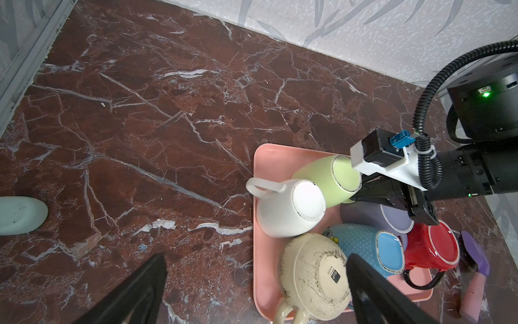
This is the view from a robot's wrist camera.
> Turning the photo 90 degrees so its left edge becomes the bottom, would the blue mug at x=376, y=245 be above or below the gripper?
Above.
> If the blue mug at x=376, y=245 must leave the photo by the nearest side, which way does it travel, right or left?
Right.
